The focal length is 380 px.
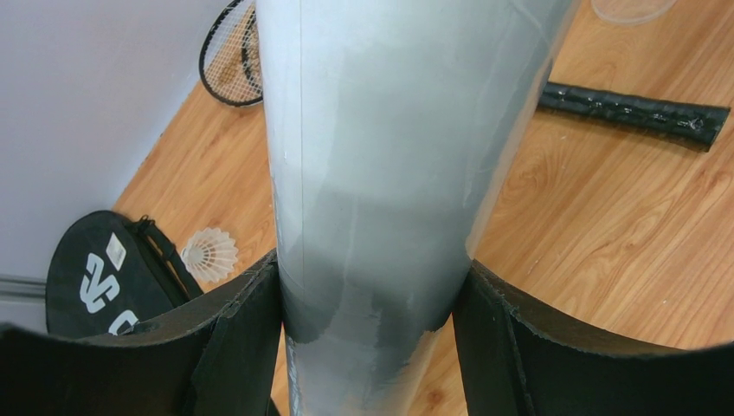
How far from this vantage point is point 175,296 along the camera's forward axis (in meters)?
0.471

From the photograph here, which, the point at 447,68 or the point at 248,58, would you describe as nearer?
the point at 447,68

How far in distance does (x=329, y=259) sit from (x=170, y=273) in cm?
49.1

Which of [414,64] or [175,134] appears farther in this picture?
[175,134]

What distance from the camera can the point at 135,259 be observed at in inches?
20.88

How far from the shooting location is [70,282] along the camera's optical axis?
0.606 m

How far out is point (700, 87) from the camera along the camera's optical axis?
0.895ft

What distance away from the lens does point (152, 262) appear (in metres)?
0.512

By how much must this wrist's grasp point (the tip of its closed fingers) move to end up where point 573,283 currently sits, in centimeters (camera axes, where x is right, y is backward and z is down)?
(15.0, -12.7, 3.6)

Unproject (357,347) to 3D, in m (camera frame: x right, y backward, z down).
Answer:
(-0.005, -0.112, 0.041)

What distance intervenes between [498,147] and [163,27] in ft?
2.156

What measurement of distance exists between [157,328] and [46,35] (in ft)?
2.054

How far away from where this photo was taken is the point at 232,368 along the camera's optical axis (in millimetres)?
85

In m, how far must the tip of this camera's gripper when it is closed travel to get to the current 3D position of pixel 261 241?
0.321

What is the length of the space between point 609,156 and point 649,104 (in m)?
0.044

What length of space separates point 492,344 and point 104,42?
0.664 meters

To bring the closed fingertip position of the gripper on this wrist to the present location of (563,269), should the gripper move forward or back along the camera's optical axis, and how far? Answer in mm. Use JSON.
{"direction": "forward", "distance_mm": 133}

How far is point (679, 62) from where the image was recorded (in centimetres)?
28.5

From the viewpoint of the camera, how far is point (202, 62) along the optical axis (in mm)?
589

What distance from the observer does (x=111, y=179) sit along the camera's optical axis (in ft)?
2.088

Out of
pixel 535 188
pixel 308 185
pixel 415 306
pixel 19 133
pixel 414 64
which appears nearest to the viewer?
pixel 414 64

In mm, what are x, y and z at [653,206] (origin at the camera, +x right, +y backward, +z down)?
(201, -266, -4)

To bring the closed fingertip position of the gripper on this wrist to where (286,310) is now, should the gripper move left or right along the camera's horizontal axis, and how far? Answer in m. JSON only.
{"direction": "left", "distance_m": 0.027}

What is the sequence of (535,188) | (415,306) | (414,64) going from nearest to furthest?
(414,64)
(415,306)
(535,188)

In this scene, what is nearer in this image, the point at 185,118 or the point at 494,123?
the point at 494,123

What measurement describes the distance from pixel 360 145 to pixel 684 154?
29.9 cm

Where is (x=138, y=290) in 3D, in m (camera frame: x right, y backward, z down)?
(-0.325, -0.512, 0.109)
